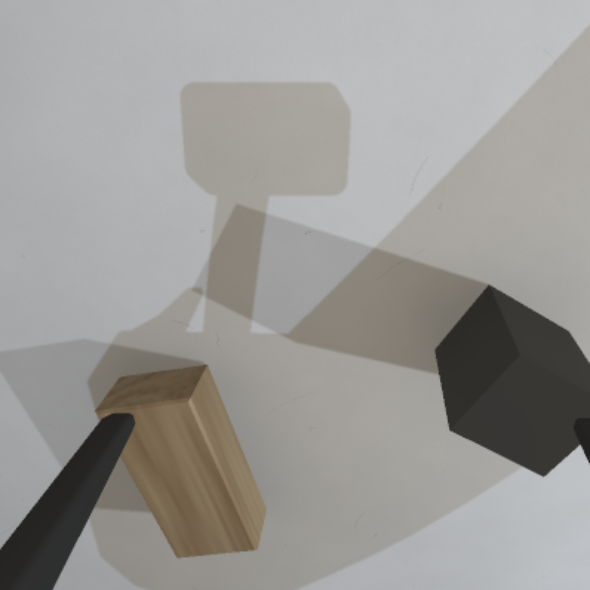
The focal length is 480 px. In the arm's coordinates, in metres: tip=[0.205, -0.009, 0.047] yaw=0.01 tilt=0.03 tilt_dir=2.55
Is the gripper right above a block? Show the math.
Block: at (518, 383)
Going straight down, the gripper lands at: (365, 229)
Error right in the image ≈ 0.048 m
Error up in the image ≈ -0.031 m
Image right, in the arm's axes = (cos(yaw), sin(yaw)) = (cos(0.01), sin(0.01)) = (1.000, 0.010)
Image up, in the arm's axes = (-sin(yaw), cos(yaw)) = (-0.010, 1.000)
Move = error right · image right + error up · image up = 0.048 · (1.000, 0.010) + (-0.031) · (-0.010, 1.000) = (0.048, -0.031) m
Goal = tip + move = (0.205, -0.009) + (0.048, -0.031) = (0.253, -0.040) m
Length of the move = √(0.048² + (-0.031)²) = 0.057 m
Lined up (within 0.02 m)? 0.057 ≥ 0.02, so no
